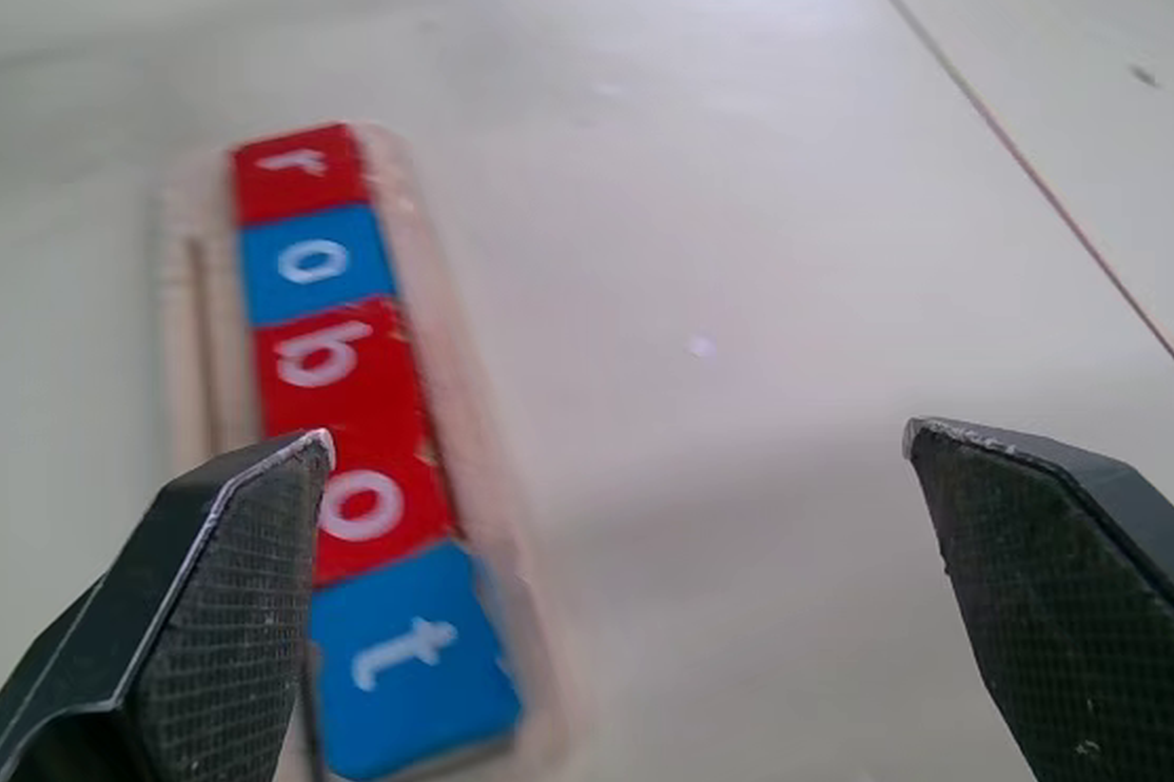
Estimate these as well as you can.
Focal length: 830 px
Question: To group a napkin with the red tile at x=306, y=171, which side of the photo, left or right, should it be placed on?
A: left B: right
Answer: A

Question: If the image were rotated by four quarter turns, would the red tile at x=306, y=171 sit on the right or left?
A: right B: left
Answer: B

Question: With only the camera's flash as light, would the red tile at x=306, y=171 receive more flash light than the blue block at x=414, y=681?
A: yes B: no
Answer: B

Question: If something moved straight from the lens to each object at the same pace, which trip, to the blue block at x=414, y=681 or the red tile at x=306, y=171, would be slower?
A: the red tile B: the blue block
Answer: A

